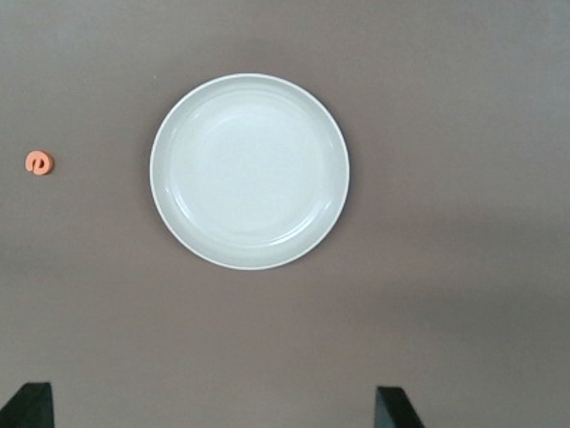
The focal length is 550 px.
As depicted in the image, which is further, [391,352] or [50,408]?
[391,352]

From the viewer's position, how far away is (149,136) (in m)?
0.558

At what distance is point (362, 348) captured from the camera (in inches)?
24.12

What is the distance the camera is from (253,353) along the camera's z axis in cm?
61.6

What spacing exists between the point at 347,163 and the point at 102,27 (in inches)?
10.97

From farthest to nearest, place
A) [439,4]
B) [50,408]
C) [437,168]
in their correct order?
[437,168] → [439,4] → [50,408]

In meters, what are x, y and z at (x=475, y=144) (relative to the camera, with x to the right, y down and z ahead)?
(0.191, -0.070, 0.558)

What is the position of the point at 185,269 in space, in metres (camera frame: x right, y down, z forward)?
(-0.108, 0.060, 0.593)

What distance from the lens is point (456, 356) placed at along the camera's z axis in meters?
0.613

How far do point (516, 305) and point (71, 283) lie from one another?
1.592 ft

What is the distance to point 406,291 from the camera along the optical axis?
23.47 inches

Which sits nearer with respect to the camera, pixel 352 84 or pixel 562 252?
pixel 352 84

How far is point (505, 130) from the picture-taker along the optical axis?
55.5cm

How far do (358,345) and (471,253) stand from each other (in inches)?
6.17

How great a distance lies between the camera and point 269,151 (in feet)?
1.823

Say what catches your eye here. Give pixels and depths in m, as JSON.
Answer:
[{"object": "beige plate", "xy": [249, 170], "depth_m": 0.561}]

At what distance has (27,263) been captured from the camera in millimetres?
593

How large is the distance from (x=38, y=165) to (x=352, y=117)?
33.1cm
